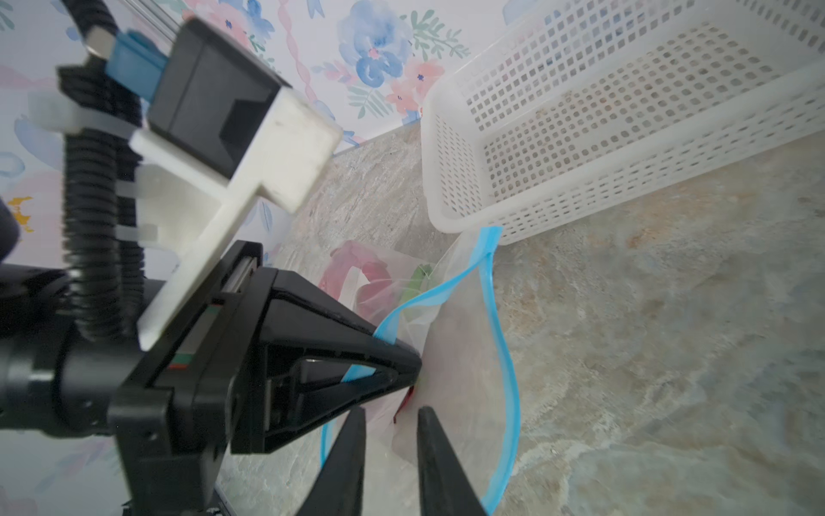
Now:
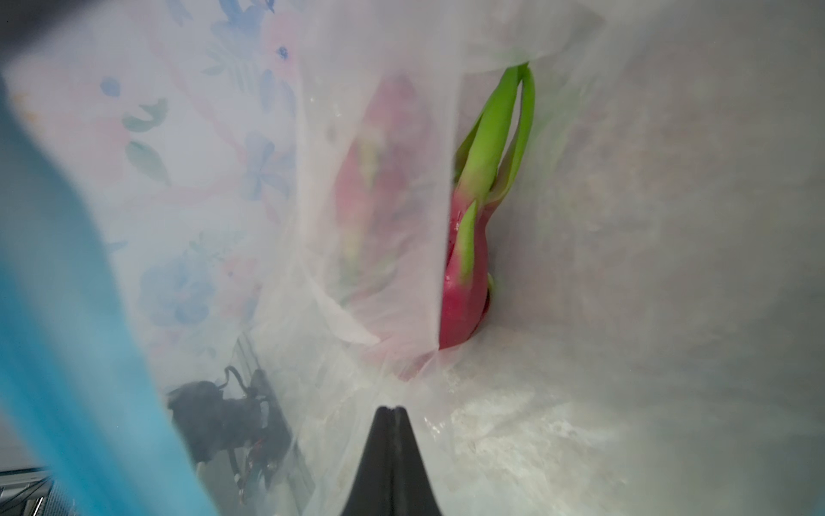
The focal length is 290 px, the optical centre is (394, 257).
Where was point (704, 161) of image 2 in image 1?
[534, 322]
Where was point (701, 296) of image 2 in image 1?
[538, 390]
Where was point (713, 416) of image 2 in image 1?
[548, 453]
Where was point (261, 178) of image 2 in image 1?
hidden
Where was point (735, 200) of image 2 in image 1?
[546, 342]
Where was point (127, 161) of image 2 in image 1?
hidden
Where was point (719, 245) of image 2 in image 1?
[542, 364]
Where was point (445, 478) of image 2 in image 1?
moved
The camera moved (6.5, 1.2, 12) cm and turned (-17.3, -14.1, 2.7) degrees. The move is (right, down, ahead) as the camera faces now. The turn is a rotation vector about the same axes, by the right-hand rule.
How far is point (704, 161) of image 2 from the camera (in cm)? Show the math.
Same point in image 1: (534, 322)
Lens distortion: small
With the camera's turn undone = (534, 322) rotated by (17.3, 14.1, -2.7) degrees = (634, 227)
Shift in x = 634 − 704 = -70 px
Pixels from centre = 634 − 394 = 240 px
Depth = (focal length × move right − pixels from centre × move ahead) / shift = (290 × 6.5 − 240 × 12) / (-70) = (1885 − 2880) / (-70) = -995 / (-70) = 14.2 cm
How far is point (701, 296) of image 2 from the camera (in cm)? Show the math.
Same point in image 1: (538, 390)
Lens distortion: small, but non-square pixels can throw off triangulation
Estimated depth ≈ 13.1 cm
